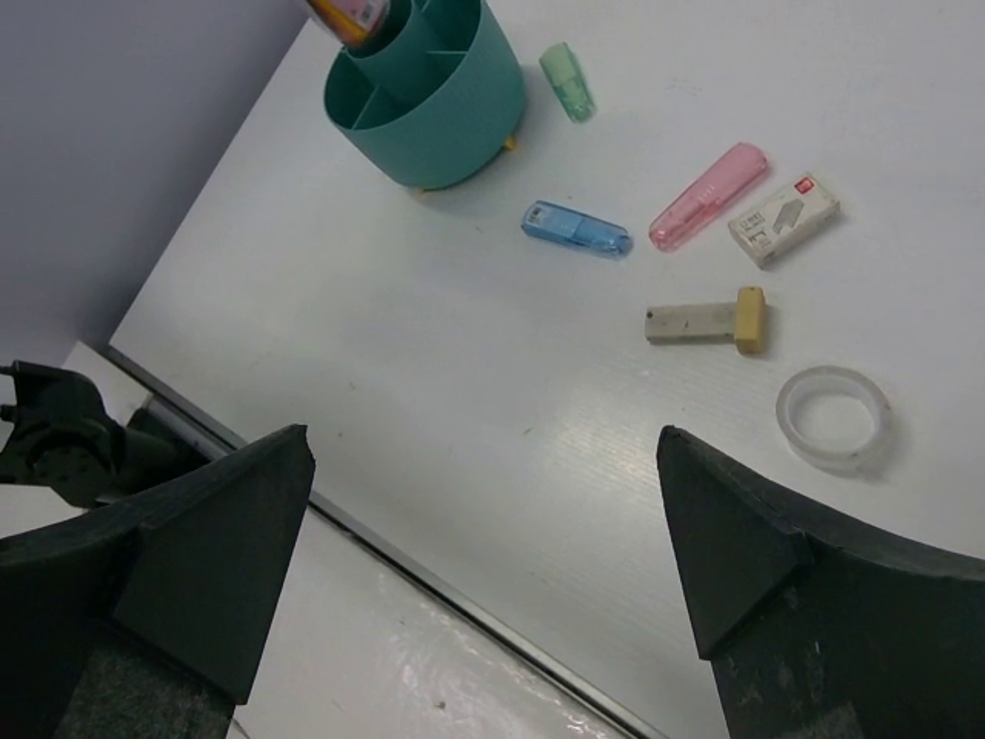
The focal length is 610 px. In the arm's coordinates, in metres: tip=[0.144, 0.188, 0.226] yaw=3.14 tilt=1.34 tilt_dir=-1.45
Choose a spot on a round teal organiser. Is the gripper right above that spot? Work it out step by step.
Round teal organiser: at (428, 99)
Spot straight below the gripper: (692, 550)
Offset right in the image ≈ -0.116 m
Offset up in the image ≈ 0.294 m
Image right, in the arm's axes = (cos(yaw), sin(yaw)) = (cos(3.14), sin(3.14)) = (-1.000, 0.002)
Image up, in the arm's axes = (-sin(yaw), cos(yaw)) = (-0.002, -1.000)
Move = offset right * image right + offset up * image up = -0.116 * (-1.000, 0.002) + 0.294 * (-0.002, -1.000) = (0.115, -0.294) m
New position = tip + move = (0.144, 0.188) + (0.115, -0.294) = (0.259, -0.106) m
Distance to move = sqrt(0.115^2 + (-0.294)^2) = 0.316 m
Lined up (within 0.02 m)? 0.316 >= 0.02, so no
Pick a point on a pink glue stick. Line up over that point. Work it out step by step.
Pink glue stick: at (744, 165)
Spot straight below the gripper: (692, 550)
Offset right in the image ≈ 0.065 m
Offset up in the image ≈ 0.228 m
Image right, in the arm's axes = (cos(yaw), sin(yaw)) = (cos(3.14), sin(3.14)) = (-1.000, 0.002)
Image up, in the arm's axes = (-sin(yaw), cos(yaw)) = (-0.002, -1.000)
Move = offset right * image right + offset up * image up = 0.065 * (-1.000, 0.002) + 0.228 * (-0.002, -1.000) = (-0.065, -0.228) m
New position = tip + move = (0.144, 0.188) + (-0.065, -0.228) = (0.079, -0.040) m
Distance to move = sqrt((-0.065)^2 + (-0.228)^2) = 0.237 m
Lined up already (within 0.02 m)? 0.237 >= 0.02, so no
